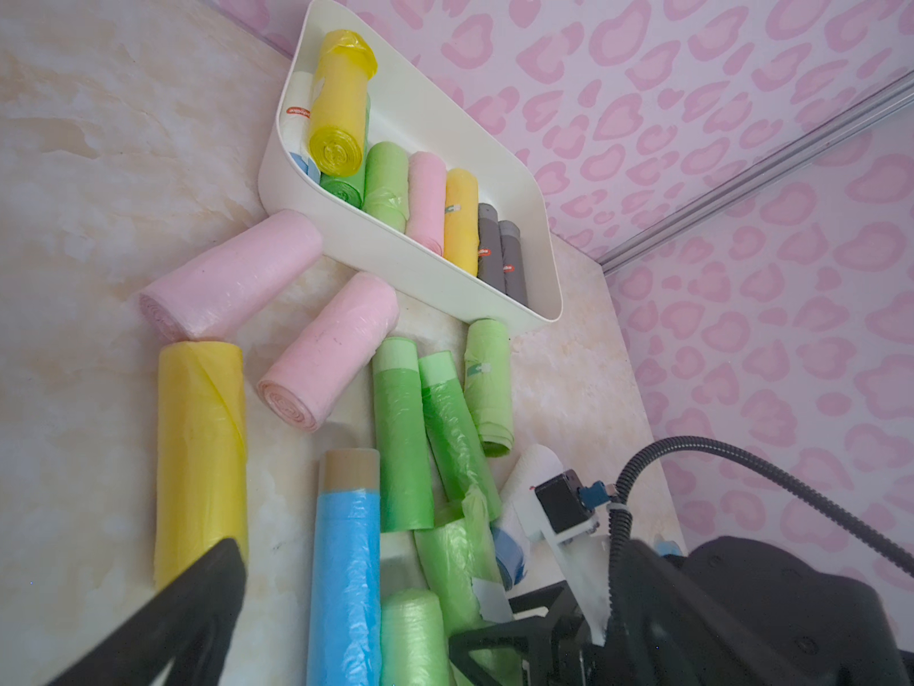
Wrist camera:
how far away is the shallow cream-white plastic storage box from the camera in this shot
The depth is 49.2 centimetres.
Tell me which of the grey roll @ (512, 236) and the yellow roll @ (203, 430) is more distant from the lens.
The grey roll lies farther out.
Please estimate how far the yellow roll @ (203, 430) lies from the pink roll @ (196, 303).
About 7.2 centimetres.
